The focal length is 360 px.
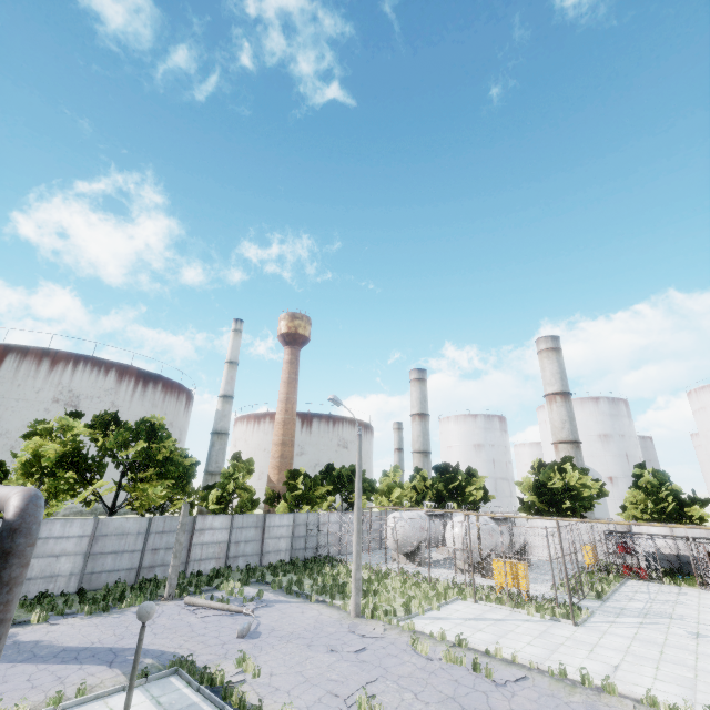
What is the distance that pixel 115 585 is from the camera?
67.3 ft

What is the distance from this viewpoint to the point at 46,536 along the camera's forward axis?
61.9 feet

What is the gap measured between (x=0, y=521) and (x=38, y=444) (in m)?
8.90

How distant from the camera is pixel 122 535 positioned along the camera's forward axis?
21234 millimetres

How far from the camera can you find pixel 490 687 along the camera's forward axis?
10.9 metres

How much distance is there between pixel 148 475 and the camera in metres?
24.4

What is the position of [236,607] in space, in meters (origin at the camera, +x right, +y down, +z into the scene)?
(-5.60, 11.95, 16.81)

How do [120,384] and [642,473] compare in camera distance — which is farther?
[120,384]

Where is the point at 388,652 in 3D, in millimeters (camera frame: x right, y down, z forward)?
(1249, 11000, 13109)

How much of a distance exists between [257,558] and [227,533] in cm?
343

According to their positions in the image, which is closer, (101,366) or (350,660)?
(350,660)

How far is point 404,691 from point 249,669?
16.2ft

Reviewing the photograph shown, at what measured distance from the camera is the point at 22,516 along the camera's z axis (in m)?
6.70

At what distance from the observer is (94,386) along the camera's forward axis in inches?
2886

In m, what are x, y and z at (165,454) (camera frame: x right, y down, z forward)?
(-12.41, 6.52, 23.30)

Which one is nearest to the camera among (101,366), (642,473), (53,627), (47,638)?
(47,638)

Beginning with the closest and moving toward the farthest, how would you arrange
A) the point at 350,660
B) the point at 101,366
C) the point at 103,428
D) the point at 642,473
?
the point at 350,660 < the point at 103,428 < the point at 642,473 < the point at 101,366

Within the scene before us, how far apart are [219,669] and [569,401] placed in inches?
3385

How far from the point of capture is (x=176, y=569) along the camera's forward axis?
62.6ft

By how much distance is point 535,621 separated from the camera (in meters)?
16.9

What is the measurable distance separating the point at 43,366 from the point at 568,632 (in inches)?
3506

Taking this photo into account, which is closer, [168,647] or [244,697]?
[244,697]

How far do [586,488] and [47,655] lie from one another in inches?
1727
